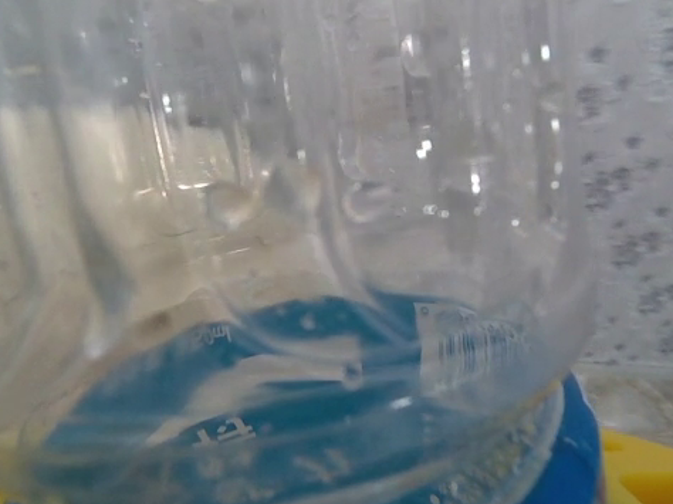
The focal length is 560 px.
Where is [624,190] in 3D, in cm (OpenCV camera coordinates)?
(23.5, -5.0, 45.6)

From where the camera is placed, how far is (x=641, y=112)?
402 millimetres

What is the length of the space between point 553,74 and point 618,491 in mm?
363

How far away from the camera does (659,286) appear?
540mm

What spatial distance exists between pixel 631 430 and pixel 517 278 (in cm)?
20.3

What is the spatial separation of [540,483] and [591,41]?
36.7 cm

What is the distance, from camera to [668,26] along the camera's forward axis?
1.168ft

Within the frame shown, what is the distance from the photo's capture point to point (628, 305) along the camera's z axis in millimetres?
562

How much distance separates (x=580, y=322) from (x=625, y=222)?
129 mm

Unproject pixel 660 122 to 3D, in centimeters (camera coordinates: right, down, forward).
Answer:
(23.9, -9.5, 40.8)

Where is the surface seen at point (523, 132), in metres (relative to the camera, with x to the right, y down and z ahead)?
(0.138, -0.089, 0.412)

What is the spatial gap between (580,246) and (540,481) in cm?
47.3

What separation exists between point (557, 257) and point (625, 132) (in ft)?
0.441

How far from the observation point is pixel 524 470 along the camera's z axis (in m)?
0.071

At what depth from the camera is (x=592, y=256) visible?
20.05 inches

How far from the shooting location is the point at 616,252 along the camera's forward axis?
19.97 inches

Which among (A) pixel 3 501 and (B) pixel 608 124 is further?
(B) pixel 608 124

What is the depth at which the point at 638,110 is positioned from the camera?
0.401m

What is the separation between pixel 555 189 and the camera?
1.495 feet
